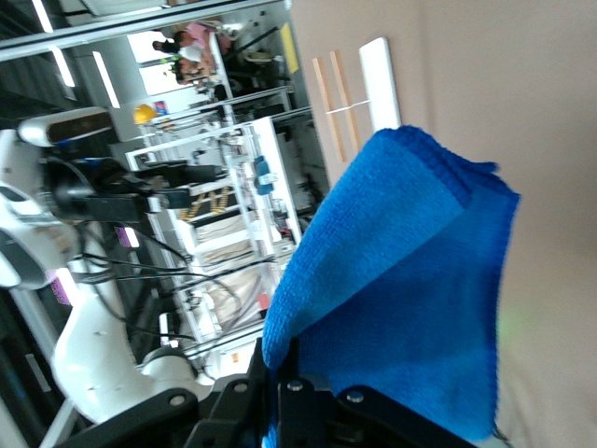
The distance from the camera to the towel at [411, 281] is 6.8 inches.
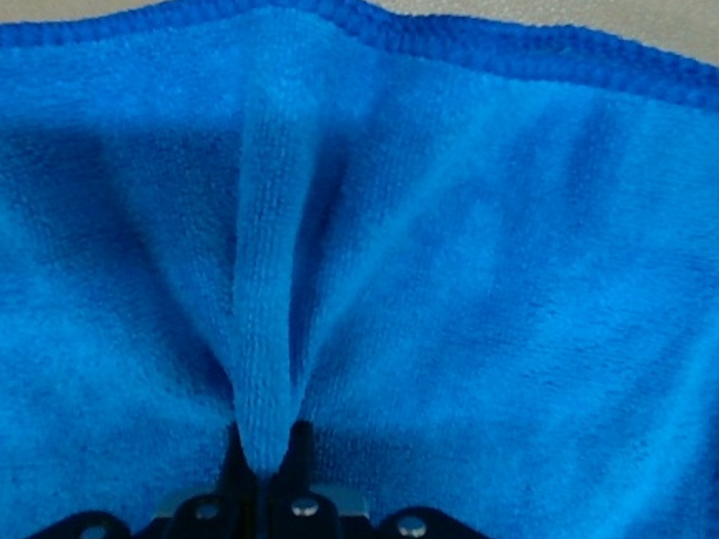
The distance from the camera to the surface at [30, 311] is 5.3 inches.
